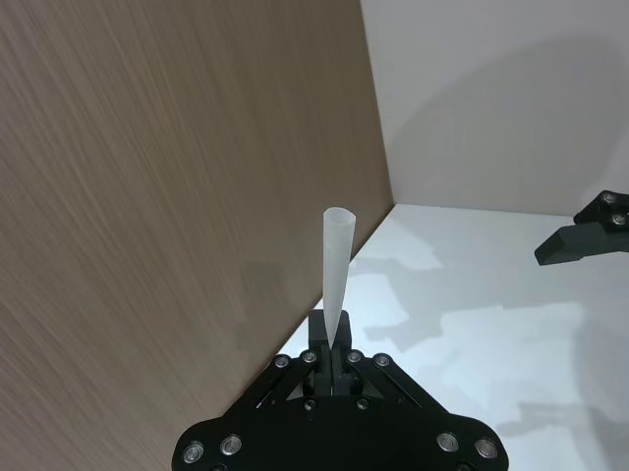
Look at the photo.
- How far apart are the surface at (138, 104) and the surface at (166, 227) in real space, point to point? (in metres) Answer in JSON.
- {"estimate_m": 0.108}
- Tell me how far into the scene the surface at (591, 223) sits, measured from the camera. (in metres) Answer in JSON.
- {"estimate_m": 0.148}
- checking depth order, the surface at (138, 104) or the surface at (512, 345) nearer the camera? Answer in JSON.
- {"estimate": "surface at (138, 104)"}
- Distance from the surface at (512, 345) to the surface at (591, 223)? (in metres) Answer in JSON.
- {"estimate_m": 0.324}
